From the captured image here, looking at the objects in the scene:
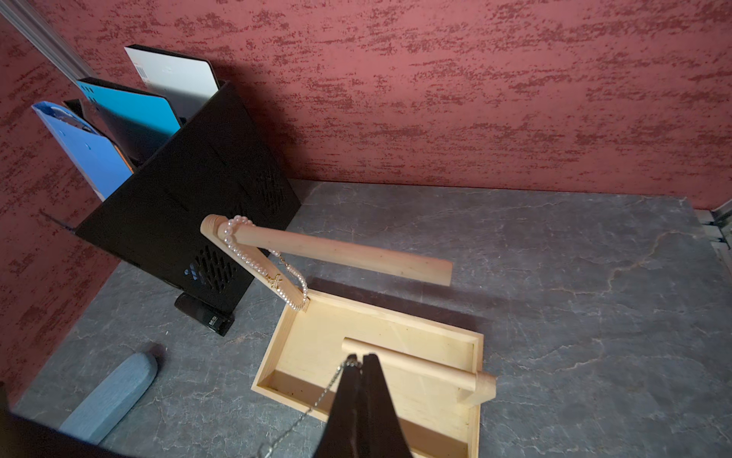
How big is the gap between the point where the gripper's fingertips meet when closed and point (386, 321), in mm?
337

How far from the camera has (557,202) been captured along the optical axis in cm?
47.0

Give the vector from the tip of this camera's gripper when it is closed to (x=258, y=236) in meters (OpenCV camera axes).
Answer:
(-0.096, -0.040, 0.144)

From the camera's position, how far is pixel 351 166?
575 mm

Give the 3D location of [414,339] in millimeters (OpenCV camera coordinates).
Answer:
(82, 165, 394)

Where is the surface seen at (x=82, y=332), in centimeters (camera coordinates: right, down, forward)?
(-56.4, 20.5, 51.8)

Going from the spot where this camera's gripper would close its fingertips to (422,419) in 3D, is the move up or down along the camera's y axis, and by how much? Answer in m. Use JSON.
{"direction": "down", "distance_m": 0.191}

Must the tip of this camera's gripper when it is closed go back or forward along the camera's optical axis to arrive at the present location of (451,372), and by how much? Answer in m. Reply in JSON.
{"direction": "forward", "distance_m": 0.142}

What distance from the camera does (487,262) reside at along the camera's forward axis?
17.24 inches

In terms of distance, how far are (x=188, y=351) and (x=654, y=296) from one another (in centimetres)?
74.0

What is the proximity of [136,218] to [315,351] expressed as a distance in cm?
29.5

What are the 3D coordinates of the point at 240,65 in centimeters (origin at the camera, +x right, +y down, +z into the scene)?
(-20.9, -25.6, 44.3)

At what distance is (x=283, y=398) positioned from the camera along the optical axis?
355 millimetres

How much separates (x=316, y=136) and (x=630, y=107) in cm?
49.4

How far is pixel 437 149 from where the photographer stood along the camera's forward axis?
48.1cm

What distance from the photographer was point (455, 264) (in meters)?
0.45

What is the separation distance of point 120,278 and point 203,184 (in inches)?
16.32

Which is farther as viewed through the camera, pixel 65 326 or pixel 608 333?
pixel 65 326

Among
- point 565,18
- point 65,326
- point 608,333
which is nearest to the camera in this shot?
point 565,18

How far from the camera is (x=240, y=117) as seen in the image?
39.3 centimetres

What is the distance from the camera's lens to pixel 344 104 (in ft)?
1.49

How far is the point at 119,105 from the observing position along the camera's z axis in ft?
1.21

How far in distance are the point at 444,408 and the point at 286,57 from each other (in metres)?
0.54

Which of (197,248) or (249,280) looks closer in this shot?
(197,248)

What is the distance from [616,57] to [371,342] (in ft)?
1.55

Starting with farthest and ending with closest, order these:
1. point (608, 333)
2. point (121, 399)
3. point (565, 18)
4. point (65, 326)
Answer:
point (65, 326), point (121, 399), point (608, 333), point (565, 18)

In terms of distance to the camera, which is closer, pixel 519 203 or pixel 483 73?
pixel 483 73
